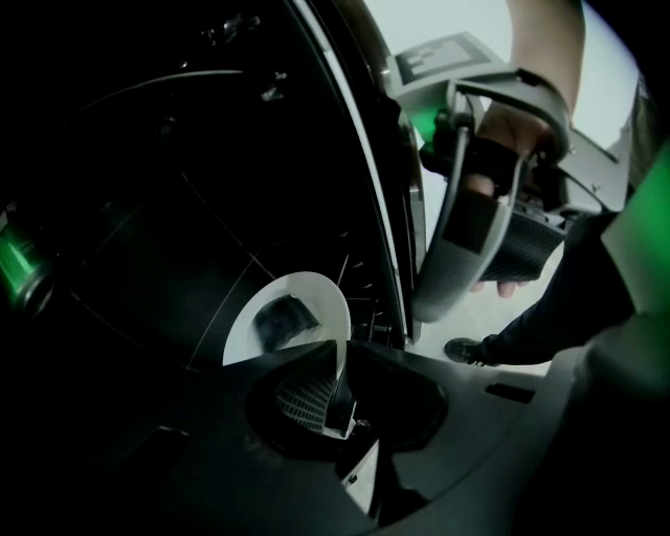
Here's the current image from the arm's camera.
Q1. Distance of the white plate at pixel (329, 298) from the lens?
[A] 29 centimeters
[B] 14 centimeters
[C] 20 centimeters
A1. B

Q2. Distance of the spot at (389, 238) from the lens?
[A] 11 centimeters
[B] 24 centimeters
[C] 16 centimeters
A2. B

Q3. Distance of the spot at (276, 299) from the lens?
[A] 9 centimeters
[B] 16 centimeters
A3. B

Q4. Distance of the spot at (431, 342) from the lens?
[A] 60 centimeters
[B] 12 centimeters
[C] 131 centimeters
[D] 27 centimeters
A4. A

Q5. Distance of the spot at (214, 275) from the lens?
[A] 12 centimeters
[B] 26 centimeters
[C] 54 centimeters
[D] 6 centimeters
A5. B

Q6. Distance of the spot at (312, 360) from the lens?
[A] 8 centimeters
[B] 12 centimeters
A6. A

Q7. between the spot at (232, 350) and the spot at (451, 269) which is further from camera
[A] the spot at (451, 269)
[B] the spot at (232, 350)
A7. B

Q8. For the log: distance between the white plate at pixel (329, 298) and the spot at (431, 342)?
[A] 42 centimeters
[B] 69 centimeters
A8. B

